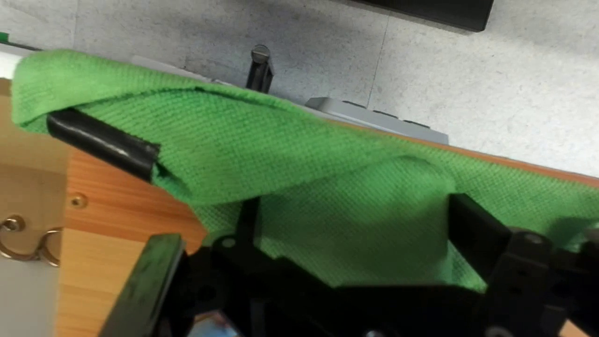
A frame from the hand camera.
**i need the depth for the spot at pixel (78, 285)
Report lengths in centimetres.**
18.2

**i need the depth for the spot at pixel (203, 119)
Report lengths in centimetres.**
13.1

**i need the depth for the spot at pixel (521, 206)
Report lengths in centimetres.**
15.9

